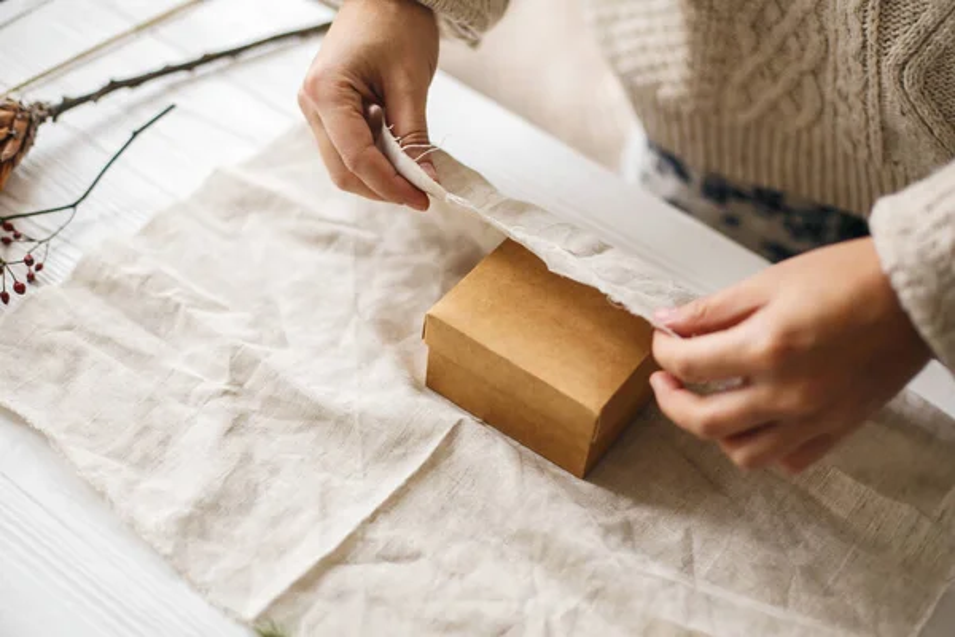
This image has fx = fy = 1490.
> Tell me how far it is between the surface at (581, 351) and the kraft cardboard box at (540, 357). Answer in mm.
20 mm
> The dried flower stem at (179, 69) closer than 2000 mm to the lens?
Yes
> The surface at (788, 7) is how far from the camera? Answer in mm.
750 mm
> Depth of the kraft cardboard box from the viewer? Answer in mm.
709 mm
